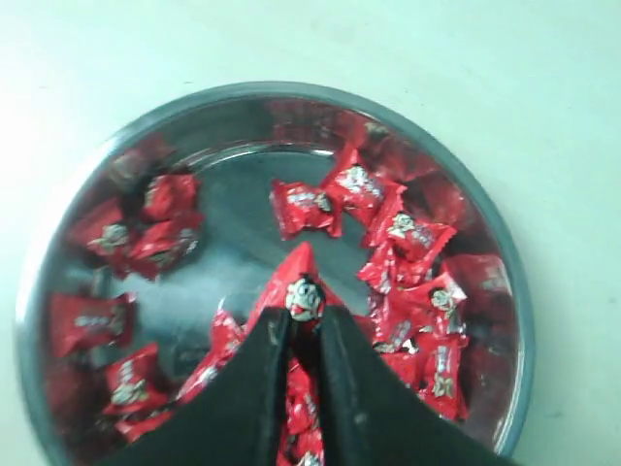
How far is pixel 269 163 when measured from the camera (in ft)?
0.860

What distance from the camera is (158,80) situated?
0.868 ft

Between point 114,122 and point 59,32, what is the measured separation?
0.059 m

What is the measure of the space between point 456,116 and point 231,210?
5.52 inches

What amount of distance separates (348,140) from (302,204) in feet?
0.142

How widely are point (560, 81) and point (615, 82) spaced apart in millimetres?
36

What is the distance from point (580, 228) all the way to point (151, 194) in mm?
237

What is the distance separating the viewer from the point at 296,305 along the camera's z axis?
10.9cm

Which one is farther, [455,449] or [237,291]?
[237,291]

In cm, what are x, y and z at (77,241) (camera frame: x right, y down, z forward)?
(-10.5, 1.3, 21.9)

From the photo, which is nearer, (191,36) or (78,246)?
(78,246)

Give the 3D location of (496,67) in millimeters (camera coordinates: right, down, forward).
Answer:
(111, -86, 285)

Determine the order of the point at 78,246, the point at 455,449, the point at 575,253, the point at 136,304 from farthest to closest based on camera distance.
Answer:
the point at 575,253 > the point at 136,304 > the point at 78,246 > the point at 455,449

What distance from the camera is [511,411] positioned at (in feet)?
0.722

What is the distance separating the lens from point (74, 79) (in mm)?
260

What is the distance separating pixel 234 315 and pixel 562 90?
0.757 ft

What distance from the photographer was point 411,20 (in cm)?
28.4

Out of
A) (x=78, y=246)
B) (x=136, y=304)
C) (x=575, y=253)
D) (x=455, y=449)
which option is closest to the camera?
(x=455, y=449)

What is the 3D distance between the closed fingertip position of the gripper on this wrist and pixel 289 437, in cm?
13.1

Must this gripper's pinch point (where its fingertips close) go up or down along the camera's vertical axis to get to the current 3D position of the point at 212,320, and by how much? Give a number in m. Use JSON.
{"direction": "down", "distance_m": 0.024}

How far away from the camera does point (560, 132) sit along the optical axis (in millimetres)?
284

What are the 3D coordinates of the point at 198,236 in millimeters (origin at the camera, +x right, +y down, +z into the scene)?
(-59, 12, 254)

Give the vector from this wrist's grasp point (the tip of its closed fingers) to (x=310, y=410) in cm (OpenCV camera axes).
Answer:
(0.1, 6.0, 10.3)

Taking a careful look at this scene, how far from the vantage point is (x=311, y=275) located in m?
0.116

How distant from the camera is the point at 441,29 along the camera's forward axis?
28.5 cm

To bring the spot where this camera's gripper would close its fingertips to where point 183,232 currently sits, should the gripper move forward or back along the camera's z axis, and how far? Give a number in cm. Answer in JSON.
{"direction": "forward", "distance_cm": 11.7}
